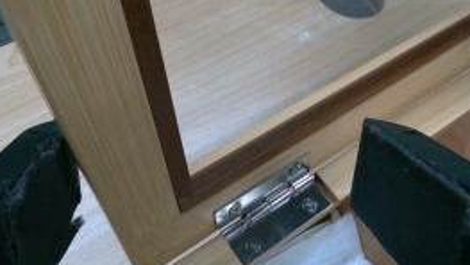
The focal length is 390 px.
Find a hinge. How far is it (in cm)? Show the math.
Location: (256, 221)
Edges: (256, 187), (289, 235)
Size in pixels = sqrt((289 - 256)^2 + (235 - 187)^2) = 58 px
Physical size ≈ 1.9 cm
Depth = focal length * physical size / size in pixels = 390 * 1.9 / 58 = 12.8 cm
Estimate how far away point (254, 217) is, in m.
0.12
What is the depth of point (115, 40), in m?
0.06
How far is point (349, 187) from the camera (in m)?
0.13
